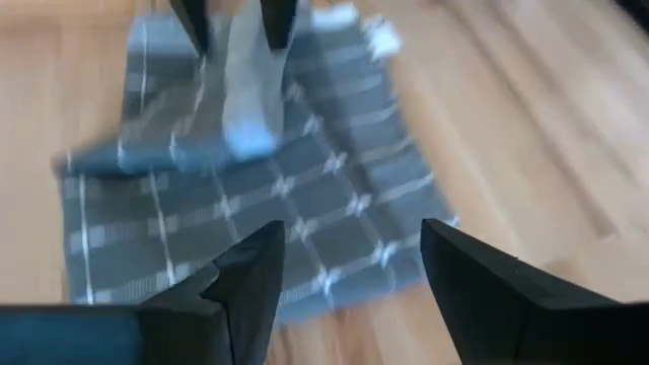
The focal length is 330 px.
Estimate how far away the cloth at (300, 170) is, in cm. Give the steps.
Actual size ≈ 23.4 cm
Edge pixels: (65, 165), (431, 173)
Size in the image = √((431 − 65)² + (173 − 165)²) = 366 px
Depth = focal length × actual size ÷ size in the image = 330 × 23.4 ÷ 366 = 21.1 cm
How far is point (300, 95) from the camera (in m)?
0.240
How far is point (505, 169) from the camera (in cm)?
24.4
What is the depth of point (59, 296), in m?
0.176
